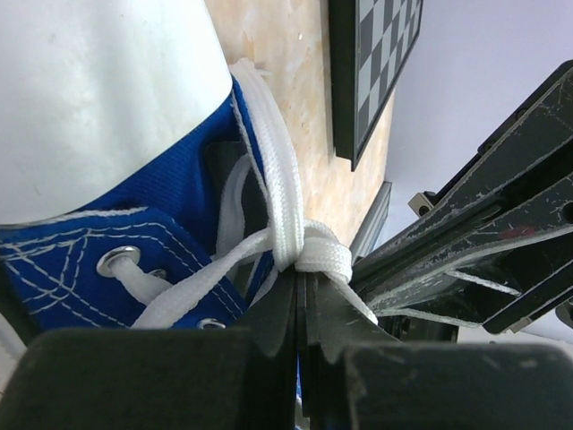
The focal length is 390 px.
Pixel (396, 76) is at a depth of 44.7cm.
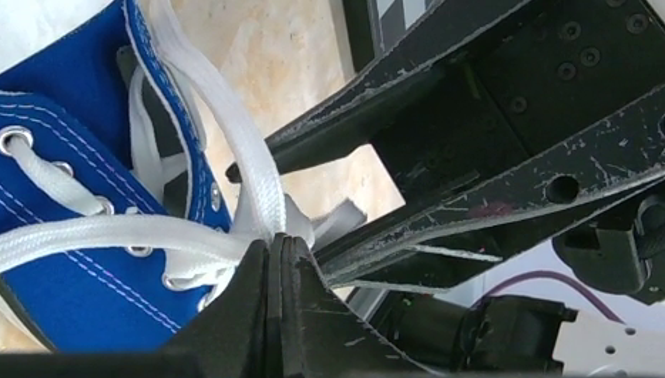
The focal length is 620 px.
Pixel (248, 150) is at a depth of 14.6cm.
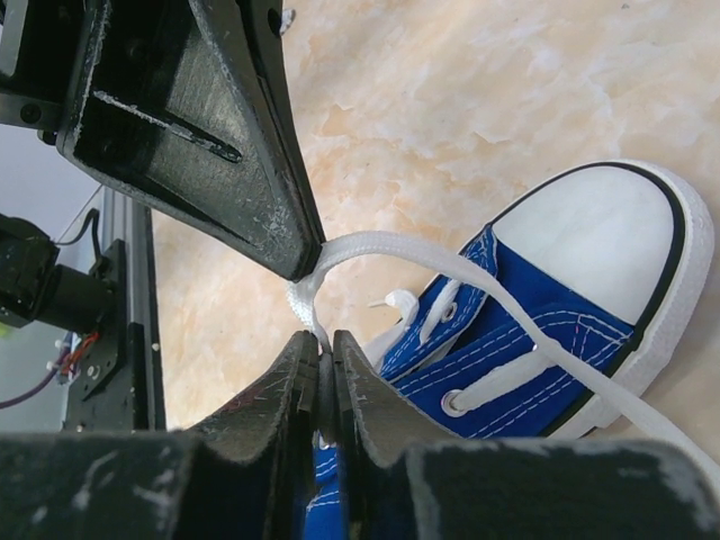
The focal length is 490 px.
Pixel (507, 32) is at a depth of 29.8cm.
